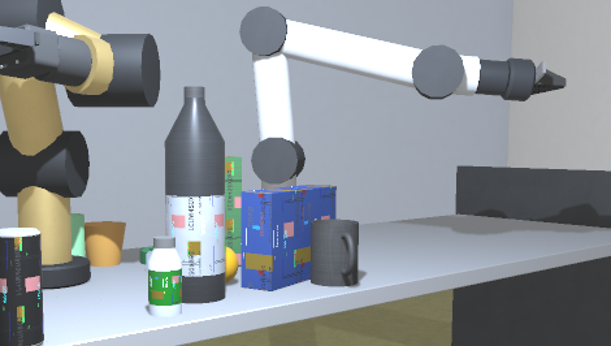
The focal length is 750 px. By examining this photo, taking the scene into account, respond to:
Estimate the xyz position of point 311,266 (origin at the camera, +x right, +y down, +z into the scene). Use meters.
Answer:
(0.010, 0.153, 1.235)

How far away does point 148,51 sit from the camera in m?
1.13

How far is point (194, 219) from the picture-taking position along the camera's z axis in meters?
1.06

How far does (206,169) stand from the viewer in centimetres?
106.5

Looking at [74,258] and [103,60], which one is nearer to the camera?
[103,60]

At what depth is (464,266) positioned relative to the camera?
1.42 metres

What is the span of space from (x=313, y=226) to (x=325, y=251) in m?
0.05

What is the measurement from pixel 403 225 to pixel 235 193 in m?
0.81

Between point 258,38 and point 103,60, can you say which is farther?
point 258,38

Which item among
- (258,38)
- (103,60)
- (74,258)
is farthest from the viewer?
(258,38)

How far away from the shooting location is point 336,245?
3.949 feet

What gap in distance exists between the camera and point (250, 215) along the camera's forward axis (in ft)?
3.86

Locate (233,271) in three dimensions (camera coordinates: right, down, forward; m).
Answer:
(-0.115, 0.157, 1.196)

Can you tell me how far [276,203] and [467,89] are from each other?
1.543 ft

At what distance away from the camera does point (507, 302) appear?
2.28 metres

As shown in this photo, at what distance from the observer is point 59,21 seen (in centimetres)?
109.6

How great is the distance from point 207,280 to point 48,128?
350 mm
